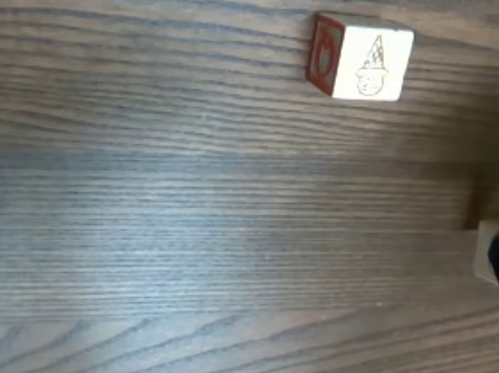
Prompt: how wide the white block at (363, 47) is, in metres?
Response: Looks like 0.038 metres.

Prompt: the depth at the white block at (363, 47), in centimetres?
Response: Estimated at 22.6 centimetres.

